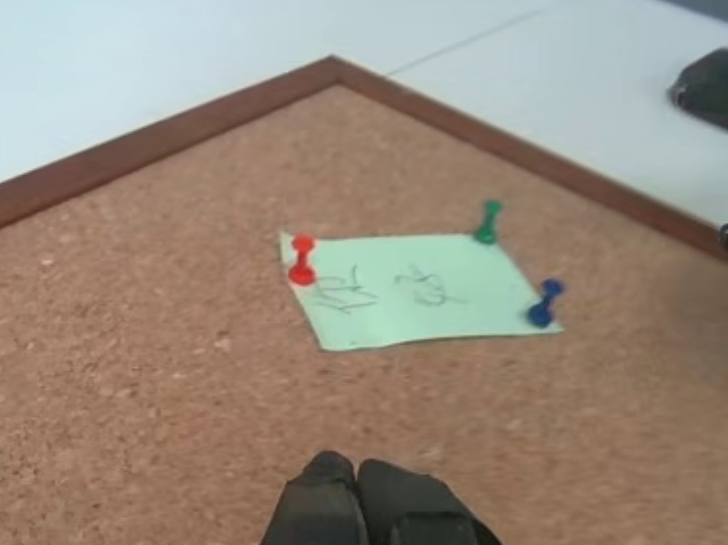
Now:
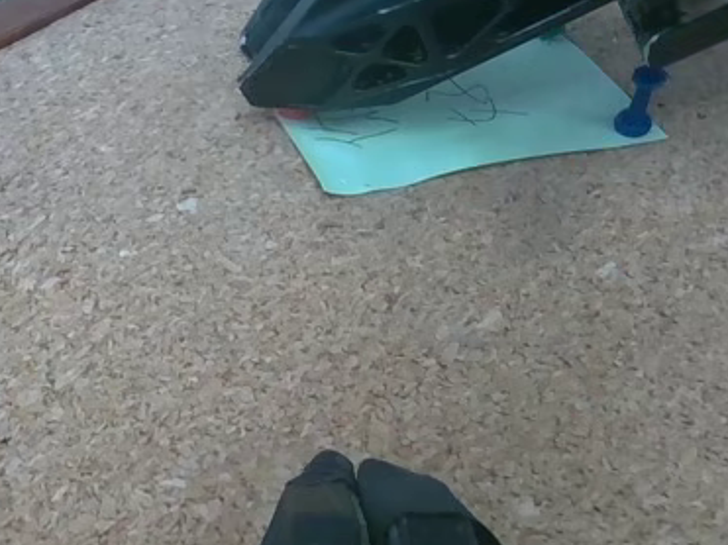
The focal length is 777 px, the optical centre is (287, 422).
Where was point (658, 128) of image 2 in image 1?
[556, 323]
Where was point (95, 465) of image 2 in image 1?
[163, 529]
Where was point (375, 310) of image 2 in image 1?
[357, 438]
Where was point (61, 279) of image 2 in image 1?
[132, 390]
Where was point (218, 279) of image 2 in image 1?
[246, 403]
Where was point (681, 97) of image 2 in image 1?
[574, 301]
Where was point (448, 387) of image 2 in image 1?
hidden
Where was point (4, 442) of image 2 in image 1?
[96, 506]
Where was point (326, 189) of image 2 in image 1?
[323, 343]
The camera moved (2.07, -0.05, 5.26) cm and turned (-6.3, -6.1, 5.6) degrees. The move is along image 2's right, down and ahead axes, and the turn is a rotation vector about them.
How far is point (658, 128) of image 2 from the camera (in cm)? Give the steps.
Match in image 1: (556, 323)
Lens distortion: small
Without the rotation = (556, 323) rotated by (6.3, 6.1, -5.6) degrees = (644, 196)
Disparity in y = 196 − 128 = 68 px
Pixels from centre = 196 − 422 = -226 px
Depth = (focal length × move down − pixels from centre × move ahead) ÷ disparity = (777 × (-0.05) − (-226) × 5.26) ÷ 68 = (-38.85 − (-1188.76)) ÷ 68 = 1149.91 ÷ 68 = 16.9 cm
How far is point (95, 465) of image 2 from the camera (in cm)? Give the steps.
Match in image 1: (163, 529)
Lens distortion: small
Without the rotation = (163, 529) rotated by (6.3, 6.1, -5.6) degrees = (254, 450)
Disparity in x = 254 − 95 = 159 px
Pixels from centre = 254 − 287 = -33 px
Depth = (focal length × move right − pixels from centre × move ahead) ÷ disparity = (777 × 2.07 − (-33) × 5.26) ÷ 159 = (1608.39 − (-173.58)) ÷ 159 = 1781.97 ÷ 159 = 11.2 cm
